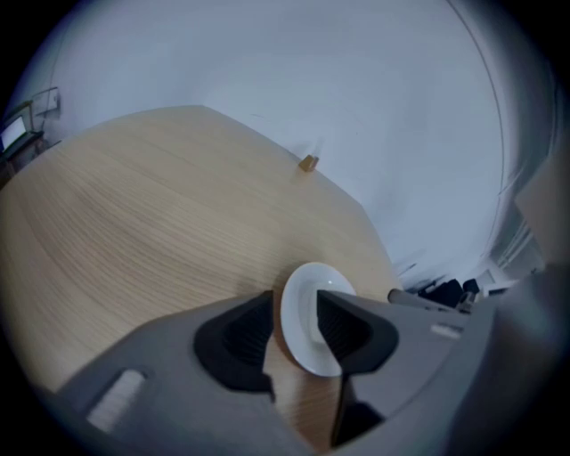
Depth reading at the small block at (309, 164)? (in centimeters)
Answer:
46 cm.
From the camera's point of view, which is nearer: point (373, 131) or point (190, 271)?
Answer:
Point (190, 271).
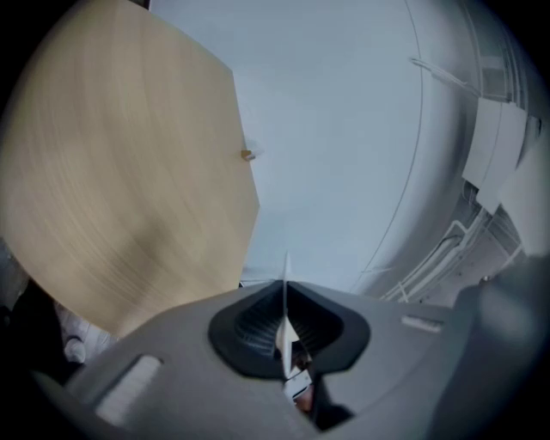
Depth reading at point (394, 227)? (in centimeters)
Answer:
122 cm.
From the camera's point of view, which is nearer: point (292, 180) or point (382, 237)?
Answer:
Point (292, 180).
